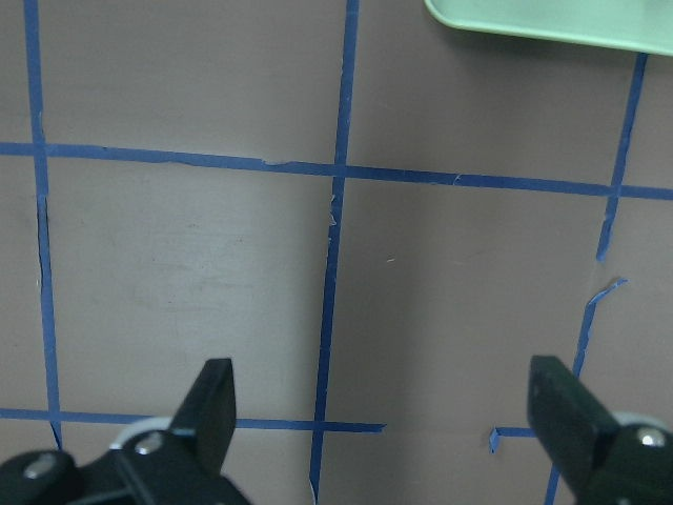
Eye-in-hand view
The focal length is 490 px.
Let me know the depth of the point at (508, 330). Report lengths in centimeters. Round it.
about 45 centimeters
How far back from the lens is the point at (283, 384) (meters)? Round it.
about 0.45 meters
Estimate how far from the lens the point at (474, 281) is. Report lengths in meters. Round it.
about 0.44 meters
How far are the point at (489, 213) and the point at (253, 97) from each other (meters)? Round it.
about 0.22 meters
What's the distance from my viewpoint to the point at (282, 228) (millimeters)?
about 415 millimeters
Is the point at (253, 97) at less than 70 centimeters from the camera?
yes
